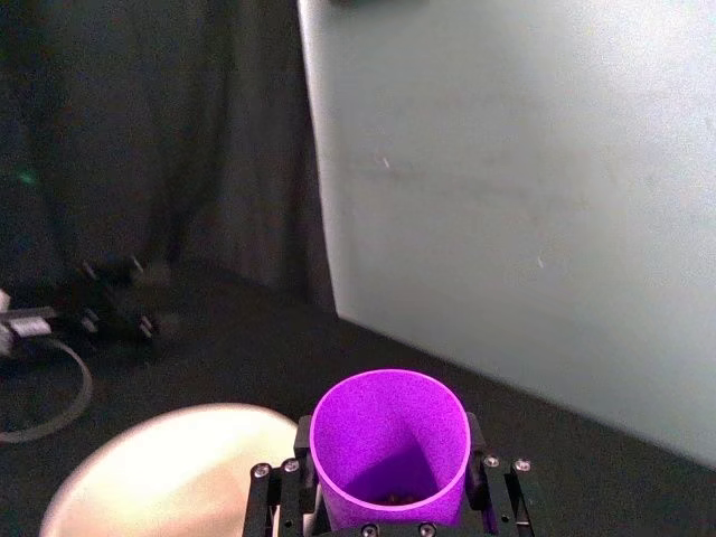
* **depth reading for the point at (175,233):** 0.874 metres
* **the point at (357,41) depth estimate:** 0.838 metres
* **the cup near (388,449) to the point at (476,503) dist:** 0.039 metres
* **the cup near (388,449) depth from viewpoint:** 0.169 metres
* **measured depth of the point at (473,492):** 0.140 metres
